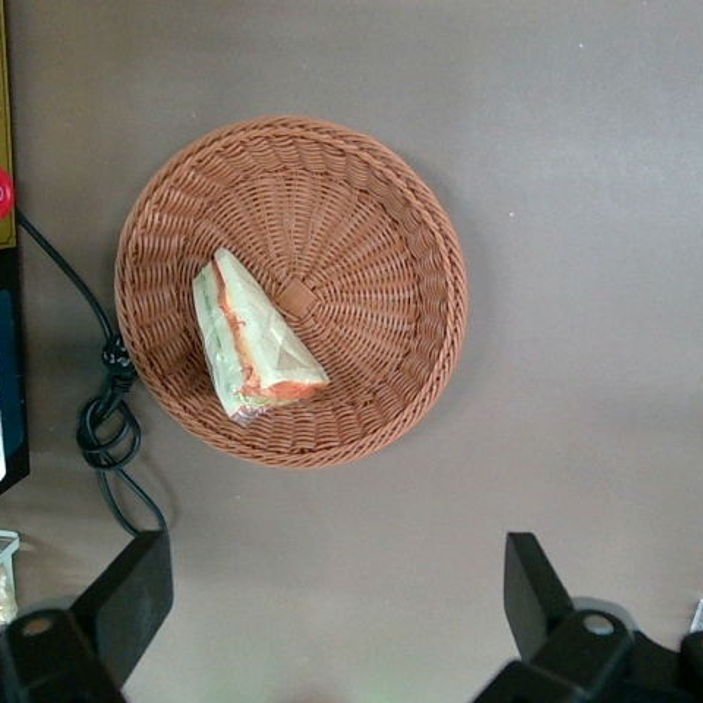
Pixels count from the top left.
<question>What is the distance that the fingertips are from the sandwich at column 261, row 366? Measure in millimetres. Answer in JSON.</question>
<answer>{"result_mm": 271}</answer>
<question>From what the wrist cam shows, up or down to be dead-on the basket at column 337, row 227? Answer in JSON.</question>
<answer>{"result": "up"}</answer>
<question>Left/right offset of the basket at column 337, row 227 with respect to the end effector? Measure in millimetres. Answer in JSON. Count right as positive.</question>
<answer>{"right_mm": -26}</answer>
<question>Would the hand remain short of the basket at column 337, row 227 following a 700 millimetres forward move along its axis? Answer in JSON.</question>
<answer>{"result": false}</answer>
